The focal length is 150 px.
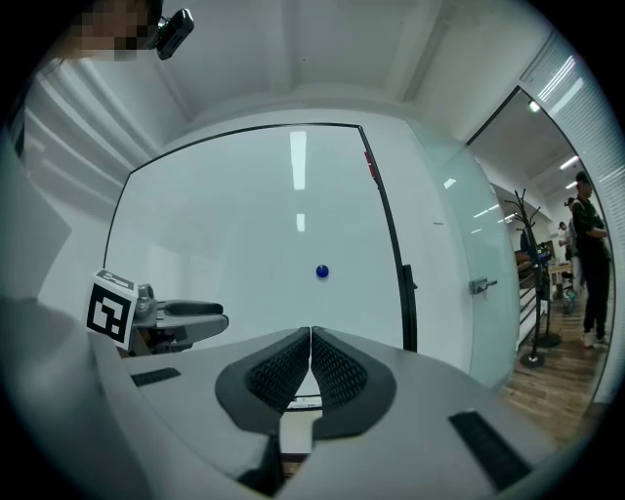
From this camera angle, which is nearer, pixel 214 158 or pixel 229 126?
pixel 214 158

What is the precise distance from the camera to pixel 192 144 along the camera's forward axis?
451 mm

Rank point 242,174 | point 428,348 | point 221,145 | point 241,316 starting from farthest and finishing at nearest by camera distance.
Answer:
point 428,348
point 221,145
point 242,174
point 241,316

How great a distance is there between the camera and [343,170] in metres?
0.427

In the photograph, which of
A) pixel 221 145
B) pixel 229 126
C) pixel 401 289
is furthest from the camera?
pixel 229 126

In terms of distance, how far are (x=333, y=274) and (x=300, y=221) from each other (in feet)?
0.529

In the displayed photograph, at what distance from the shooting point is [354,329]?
32.5 cm

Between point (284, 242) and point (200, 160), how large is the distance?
480 mm

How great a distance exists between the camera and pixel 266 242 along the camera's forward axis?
1.193ft

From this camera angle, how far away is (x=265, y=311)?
327 mm

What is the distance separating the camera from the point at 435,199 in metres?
0.787

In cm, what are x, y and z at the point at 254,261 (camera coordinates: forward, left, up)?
(35.2, 14.6, -2.3)

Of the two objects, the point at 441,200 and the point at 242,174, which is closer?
the point at 242,174

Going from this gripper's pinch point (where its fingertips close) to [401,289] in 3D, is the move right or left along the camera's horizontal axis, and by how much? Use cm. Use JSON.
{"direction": "right", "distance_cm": 24.0}

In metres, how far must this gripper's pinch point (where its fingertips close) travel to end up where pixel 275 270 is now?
0.257

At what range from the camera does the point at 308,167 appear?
1.386 ft

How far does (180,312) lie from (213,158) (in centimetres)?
52.4

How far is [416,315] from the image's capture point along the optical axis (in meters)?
0.329

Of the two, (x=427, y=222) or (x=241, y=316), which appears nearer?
(x=241, y=316)

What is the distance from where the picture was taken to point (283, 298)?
1.100 feet

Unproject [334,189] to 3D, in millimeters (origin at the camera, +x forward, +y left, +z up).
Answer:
(407, -61, 179)

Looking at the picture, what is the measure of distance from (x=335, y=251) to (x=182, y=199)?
0.525m

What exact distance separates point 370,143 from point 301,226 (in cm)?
97.0

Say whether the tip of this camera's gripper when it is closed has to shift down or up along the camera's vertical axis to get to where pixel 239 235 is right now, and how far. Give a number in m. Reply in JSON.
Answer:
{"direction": "up", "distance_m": 0.095}

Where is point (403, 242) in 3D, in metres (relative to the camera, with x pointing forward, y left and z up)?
(0.707, -0.476, 0.048)

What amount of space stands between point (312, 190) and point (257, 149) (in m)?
0.264

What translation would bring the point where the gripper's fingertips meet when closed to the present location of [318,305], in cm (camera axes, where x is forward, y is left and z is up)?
(22.9, -2.0, -7.2)
